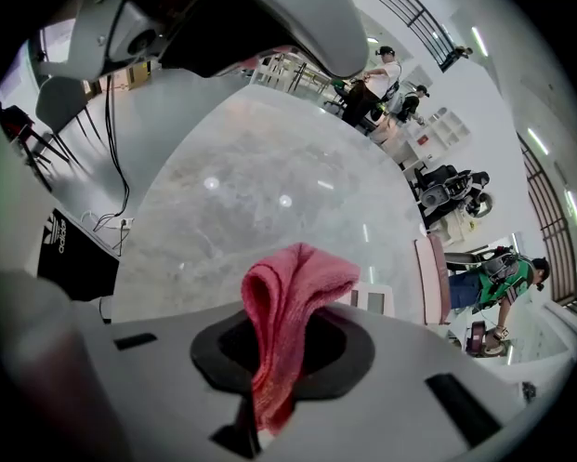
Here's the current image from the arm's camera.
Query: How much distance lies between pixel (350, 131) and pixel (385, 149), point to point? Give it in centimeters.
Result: Approximately 359.1 cm.
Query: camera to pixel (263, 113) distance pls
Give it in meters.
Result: Approximately 0.221 m.
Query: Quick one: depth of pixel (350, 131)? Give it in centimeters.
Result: Maybe 36.2 cm.
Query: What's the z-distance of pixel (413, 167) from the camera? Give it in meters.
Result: The depth is 2.338 m.
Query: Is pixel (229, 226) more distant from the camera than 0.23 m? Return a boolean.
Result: False
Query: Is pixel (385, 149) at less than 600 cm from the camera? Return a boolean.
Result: True
